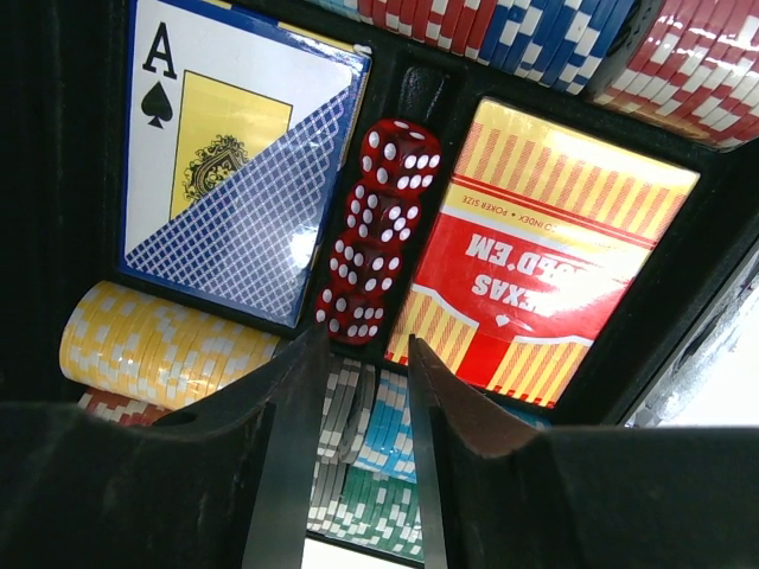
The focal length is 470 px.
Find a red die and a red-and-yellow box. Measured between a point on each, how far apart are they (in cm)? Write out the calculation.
Red die: at (399, 151), depth ≈ 12.9 cm
Red-and-yellow box: at (554, 216), depth ≈ 13.6 cm
Difference in the image plane ≈ 4.9 cm
Depth difference = 13.6 - 12.9 = 0.7 cm
Total distance = √(difference in the image plane² + depth difference²) = √(4.9² + 0.7²) = 4.9 cm
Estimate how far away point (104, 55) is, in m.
0.127
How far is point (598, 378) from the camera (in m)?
0.158
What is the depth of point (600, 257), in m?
0.140
